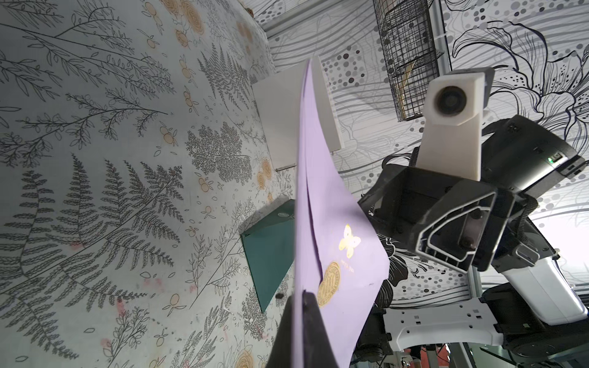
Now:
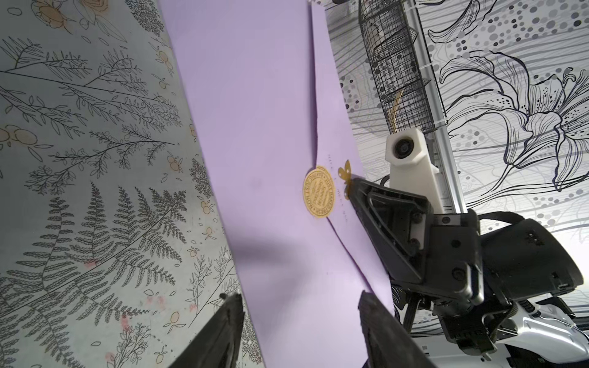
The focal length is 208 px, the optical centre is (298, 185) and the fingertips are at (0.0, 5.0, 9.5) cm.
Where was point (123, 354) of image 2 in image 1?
[120, 339]
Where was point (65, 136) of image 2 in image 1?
[35, 97]
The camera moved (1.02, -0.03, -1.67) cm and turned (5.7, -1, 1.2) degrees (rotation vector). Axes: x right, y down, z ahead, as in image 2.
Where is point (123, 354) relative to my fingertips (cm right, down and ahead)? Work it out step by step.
In image 1: (120, 339)
Lens distortion: small
Without the rotation = (120, 339) rotated by (-5.7, 1, -1.2) degrees = (115, 375)
Parallax in y = 375 - 354 = 21 px
Pixels from centre = 375 - 185 = 190 px
Depth = (focal length × move down - pixels from centre × move ahead) / parallax = (208 × (-0.03) - 190 × (-1.67)) / 21 = (-6.24 - (-317.3)) / 21 = 311.06 / 21 = 14.8 cm
Right of the camera ≈ -12.5 cm
Down from the camera ≈ 11.3 cm
From the fingertips = (right, down, depth) - fingertips = (-12.5, 11.3, 14.8) - (0.0, 5.0, 9.5) = (-12.5, 6.3, 5.3) cm
Between the fingers? no
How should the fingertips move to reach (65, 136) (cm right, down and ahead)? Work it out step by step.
In image 1: (35, 97)
Lens distortion: small
Without the rotation = (35, 97) rotated by (-5.7, 1, -1.2) degrees = (51, 127)
Parallax in x = 51 - 65 = -14 px
Pixels from centre = 51 - 298 = -247 px
Depth = (focal length × move right - pixels from centre × move ahead) / parallax = (208 × 1.02 - (-247) × (-1.67)) / (-14) = (212.16 - 412.49) / (-14) = -200.33 / (-14) = 14.3 cm
Right of the camera ≈ -16.1 cm
Down from the camera ≈ -3.2 cm
From the fingertips = (right, down, depth) - fingertips = (-16.1, -3.2, 14.3) - (0.0, 5.0, 9.5) = (-16.1, -8.2, 4.8) cm
Between the fingers? no
